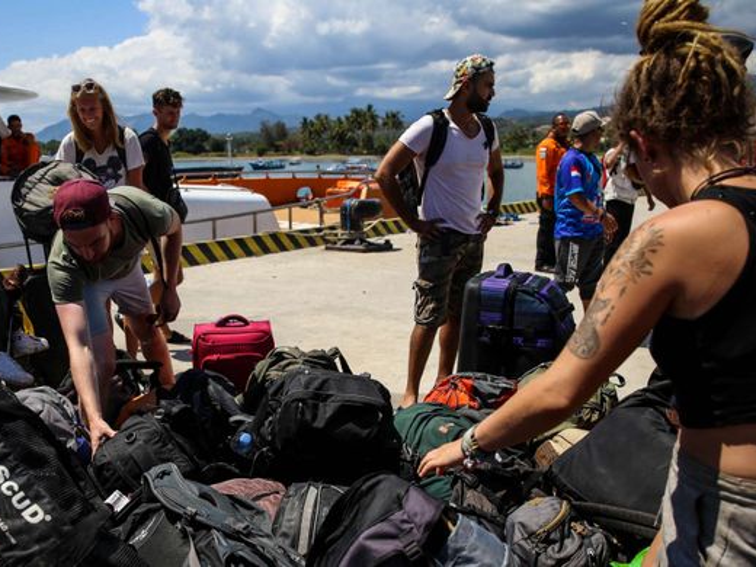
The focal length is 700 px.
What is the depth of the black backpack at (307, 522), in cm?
259.6
